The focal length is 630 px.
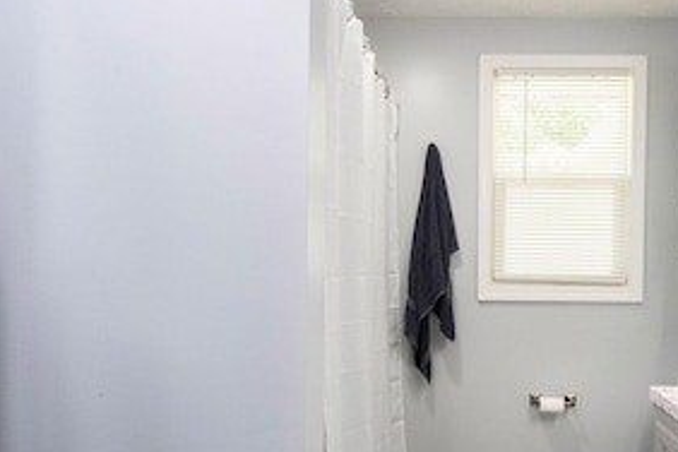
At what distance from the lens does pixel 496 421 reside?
8.99 feet

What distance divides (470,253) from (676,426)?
158 centimetres

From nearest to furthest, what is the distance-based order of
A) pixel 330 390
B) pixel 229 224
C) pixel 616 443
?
pixel 229 224, pixel 330 390, pixel 616 443

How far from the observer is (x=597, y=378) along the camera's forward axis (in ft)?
8.69

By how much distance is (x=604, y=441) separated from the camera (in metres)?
2.61

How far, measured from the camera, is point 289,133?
1.12m

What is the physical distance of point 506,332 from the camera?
2.77 meters

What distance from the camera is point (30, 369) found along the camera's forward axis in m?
1.16

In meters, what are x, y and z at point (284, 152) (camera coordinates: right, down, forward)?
(-0.08, -0.12, 1.12)

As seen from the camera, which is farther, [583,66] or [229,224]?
[583,66]

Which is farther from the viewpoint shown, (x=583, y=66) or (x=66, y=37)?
(x=583, y=66)

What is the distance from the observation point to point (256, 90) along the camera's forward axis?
113cm

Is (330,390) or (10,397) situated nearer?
(10,397)

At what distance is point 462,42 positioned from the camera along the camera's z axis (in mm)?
2918

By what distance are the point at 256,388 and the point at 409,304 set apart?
1758mm

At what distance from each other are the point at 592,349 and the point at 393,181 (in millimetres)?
1183

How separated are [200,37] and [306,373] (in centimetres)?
59

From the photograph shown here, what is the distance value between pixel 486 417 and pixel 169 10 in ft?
7.28

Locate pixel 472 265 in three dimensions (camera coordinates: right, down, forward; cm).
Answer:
(63, 19, 285)

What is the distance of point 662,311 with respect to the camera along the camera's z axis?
2.62m

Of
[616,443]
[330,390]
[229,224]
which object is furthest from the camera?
[616,443]

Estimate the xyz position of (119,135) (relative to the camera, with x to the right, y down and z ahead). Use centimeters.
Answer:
(-35, -14, 117)

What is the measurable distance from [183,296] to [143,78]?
0.37 metres
